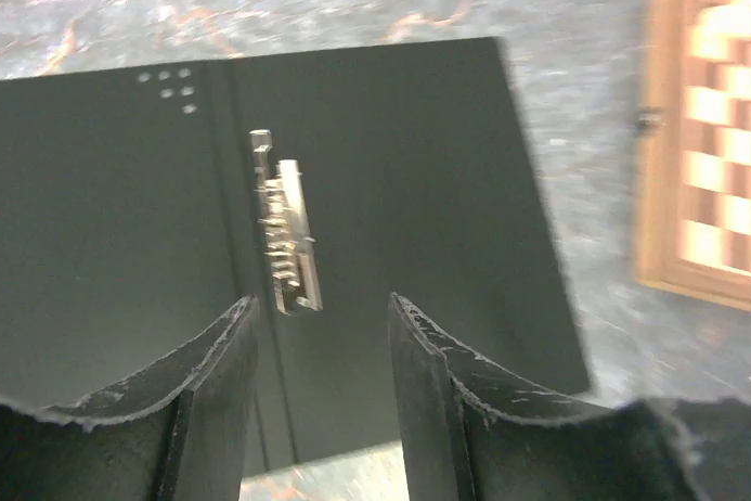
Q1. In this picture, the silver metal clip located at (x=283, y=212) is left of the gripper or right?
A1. left

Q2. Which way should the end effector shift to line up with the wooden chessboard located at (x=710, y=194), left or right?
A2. right

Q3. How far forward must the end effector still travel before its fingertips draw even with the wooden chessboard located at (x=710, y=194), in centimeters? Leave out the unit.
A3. 19.4

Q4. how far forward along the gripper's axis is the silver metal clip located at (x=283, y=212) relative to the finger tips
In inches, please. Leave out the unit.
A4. 6.5

